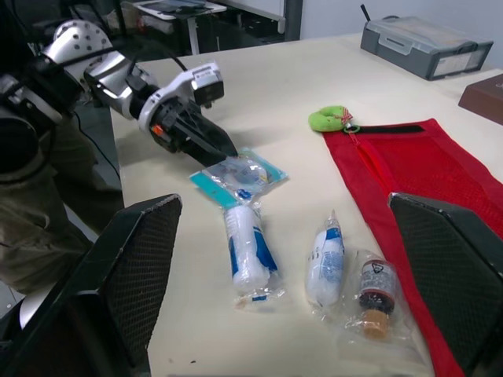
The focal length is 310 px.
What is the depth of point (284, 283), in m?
0.277
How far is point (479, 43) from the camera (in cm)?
58.5
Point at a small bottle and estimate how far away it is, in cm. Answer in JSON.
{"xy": [378, 290], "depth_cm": 25.3}
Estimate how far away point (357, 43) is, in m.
0.768
